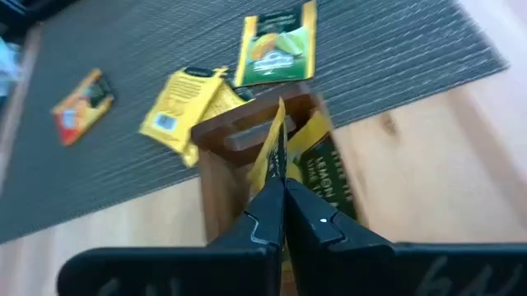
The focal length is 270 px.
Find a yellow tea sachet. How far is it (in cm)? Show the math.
Pixel: (277, 52)
Opposite edges: (241, 47), (315, 39)
Apparent size = sqrt((315 - 241)^2 + (47 - 39)^2) = 74 px
Real size ≈ 6.5 cm
Depth = focal length * real size / apparent size = 270 * 6.5 / 74 = 23.7 cm
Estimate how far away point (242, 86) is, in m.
0.22
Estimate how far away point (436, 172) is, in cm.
15.2
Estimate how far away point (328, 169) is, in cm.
12.6
